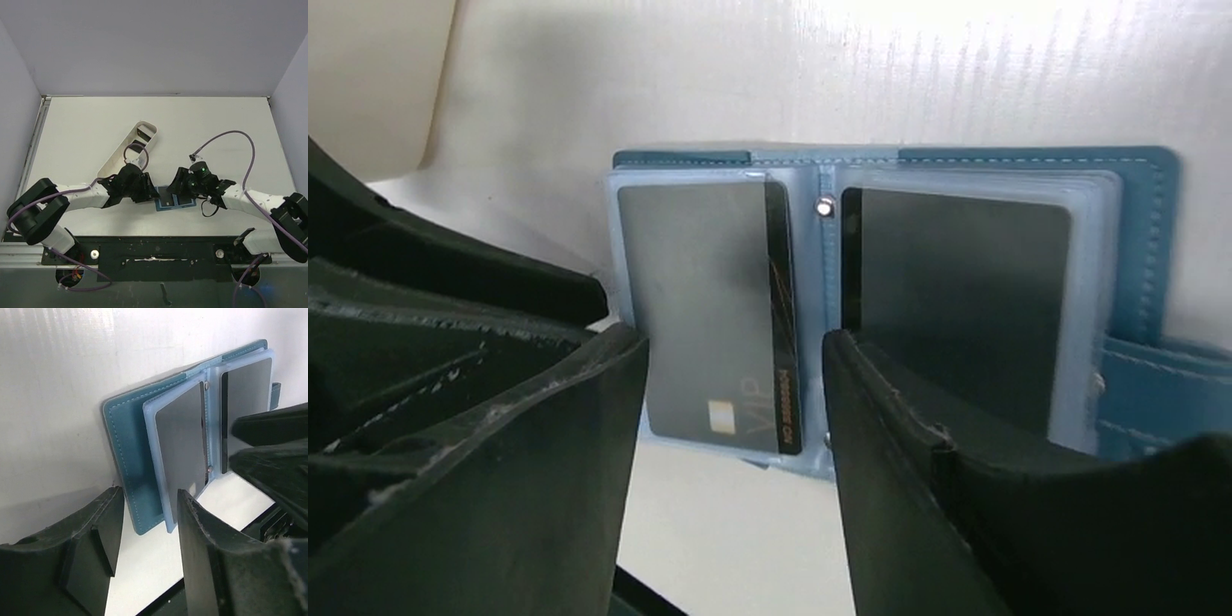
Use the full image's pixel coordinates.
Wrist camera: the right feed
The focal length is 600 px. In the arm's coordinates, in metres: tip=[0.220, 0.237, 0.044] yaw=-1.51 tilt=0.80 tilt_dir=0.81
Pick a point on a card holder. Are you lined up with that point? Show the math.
Card holder: pixel (1156, 252)
Spot straight below the gripper: (777, 310)
Gap right in the image ≈ 0.083 m
Gap up in the image ≈ 0.028 m
Image right, in the arm's axes = (cos(yaw), sin(yaw)) = (cos(-1.51), sin(-1.51)) = (0.061, -0.998)
Image up, in the arm's axes = (-sin(yaw), cos(yaw)) = (0.998, 0.061)
Move = gap right * image right + gap up * image up = 0.083 * (0.061, -0.998) + 0.028 * (0.998, 0.061) = (0.033, -0.081) m
New position = tip + move = (0.220, 0.237) + (0.033, -0.081) = (0.253, 0.156) m
Length of the move = sqrt(0.033^2 + (-0.081)^2) = 0.087 m
Lined up (within 0.02 m)? 0.087 >= 0.02, so no
